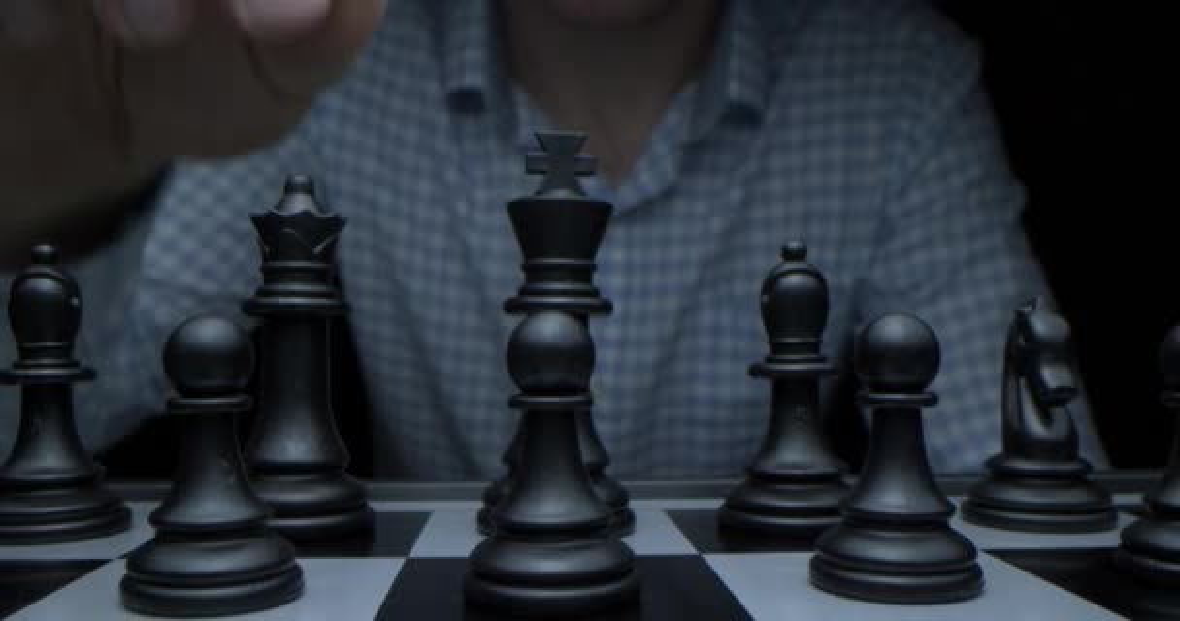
proximity winner the chess piece base at [897, 565] vs the black bishop at [792, 427]	The chess piece base.
proximity winner the spot at pixel [226, 82] vs the spot at pixel [165, 30]	The spot at pixel [165, 30].
proximity winner the spot at pixel [565, 146] vs the spot at pixel [123, 138]	The spot at pixel [565, 146].
